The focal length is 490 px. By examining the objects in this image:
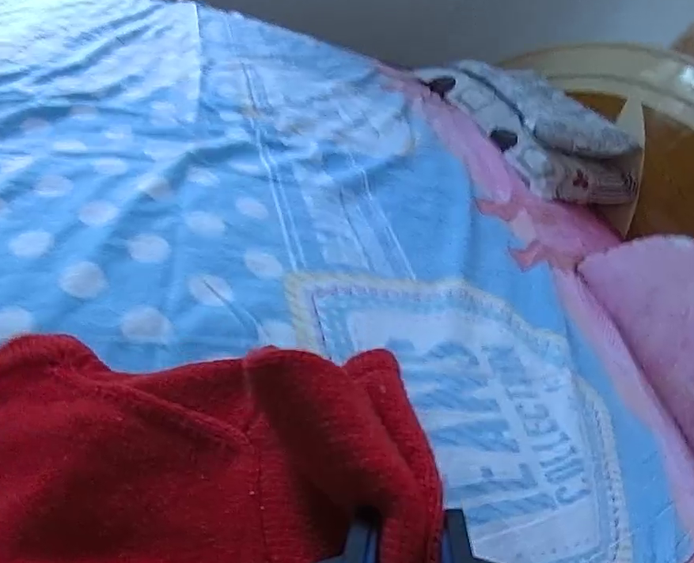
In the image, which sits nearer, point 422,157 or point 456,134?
point 422,157

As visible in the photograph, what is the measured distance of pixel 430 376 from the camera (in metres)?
0.35

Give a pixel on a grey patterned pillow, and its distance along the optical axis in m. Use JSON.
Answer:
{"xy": [550, 130], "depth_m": 0.993}

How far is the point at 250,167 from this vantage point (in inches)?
18.34

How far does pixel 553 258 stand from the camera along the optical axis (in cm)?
67.1

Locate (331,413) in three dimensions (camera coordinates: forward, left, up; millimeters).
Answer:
(117, 4, -32)

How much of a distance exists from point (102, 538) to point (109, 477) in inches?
0.84

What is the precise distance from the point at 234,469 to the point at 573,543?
0.28 m

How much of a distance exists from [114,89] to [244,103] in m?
0.17

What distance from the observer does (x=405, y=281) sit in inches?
17.06

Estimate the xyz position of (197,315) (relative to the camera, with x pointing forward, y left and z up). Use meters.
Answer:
(0.297, 0.094, -0.018)

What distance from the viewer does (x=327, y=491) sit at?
111 millimetres

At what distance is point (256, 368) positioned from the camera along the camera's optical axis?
0.414 ft

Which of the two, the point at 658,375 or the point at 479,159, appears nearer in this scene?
the point at 658,375

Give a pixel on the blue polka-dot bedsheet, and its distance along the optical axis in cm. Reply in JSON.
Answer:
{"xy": [107, 193], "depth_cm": 34.8}

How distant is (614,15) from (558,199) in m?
0.80

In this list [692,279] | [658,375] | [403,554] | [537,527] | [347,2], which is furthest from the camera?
[347,2]

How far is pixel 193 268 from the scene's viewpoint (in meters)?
0.33

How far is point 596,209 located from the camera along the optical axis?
3.524ft
